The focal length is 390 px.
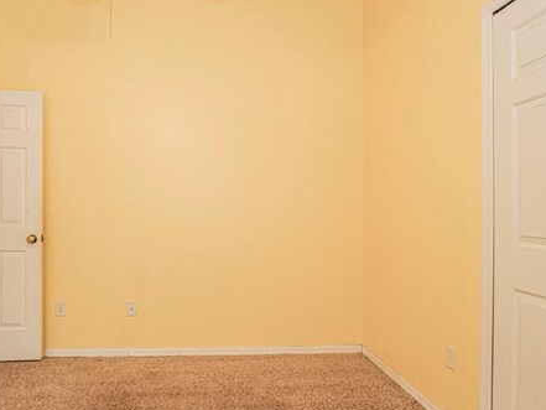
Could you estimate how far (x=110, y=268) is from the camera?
3.04 metres

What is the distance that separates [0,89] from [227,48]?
1.83 m

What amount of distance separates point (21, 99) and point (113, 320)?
1.85 metres

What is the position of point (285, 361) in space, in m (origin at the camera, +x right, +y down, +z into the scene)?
(0.09, 1.22, 3.08)

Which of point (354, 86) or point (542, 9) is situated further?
point (354, 86)

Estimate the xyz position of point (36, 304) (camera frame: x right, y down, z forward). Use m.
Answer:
(-1.81, 0.76, 2.80)

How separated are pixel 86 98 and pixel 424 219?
263 centimetres

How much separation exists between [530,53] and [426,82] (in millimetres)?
736

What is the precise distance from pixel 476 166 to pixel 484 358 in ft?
3.03

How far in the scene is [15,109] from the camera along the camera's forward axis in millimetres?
2809

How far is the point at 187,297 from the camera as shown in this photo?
124 inches

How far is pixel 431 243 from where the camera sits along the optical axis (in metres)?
2.46

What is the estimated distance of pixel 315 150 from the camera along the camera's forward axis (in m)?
3.33

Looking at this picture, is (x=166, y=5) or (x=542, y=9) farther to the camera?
(x=166, y=5)

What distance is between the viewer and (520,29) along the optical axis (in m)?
1.86

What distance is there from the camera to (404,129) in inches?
109

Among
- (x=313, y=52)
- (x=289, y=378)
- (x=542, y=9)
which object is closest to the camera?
(x=542, y=9)

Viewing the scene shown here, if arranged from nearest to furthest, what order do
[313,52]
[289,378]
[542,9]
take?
1. [542,9]
2. [289,378]
3. [313,52]

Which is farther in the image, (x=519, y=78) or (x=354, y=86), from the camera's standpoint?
(x=354, y=86)

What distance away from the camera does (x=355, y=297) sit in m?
3.37

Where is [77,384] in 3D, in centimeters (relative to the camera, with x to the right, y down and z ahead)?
(-130, 120, 245)

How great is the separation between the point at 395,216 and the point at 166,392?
193cm

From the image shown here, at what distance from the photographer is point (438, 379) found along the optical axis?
234cm
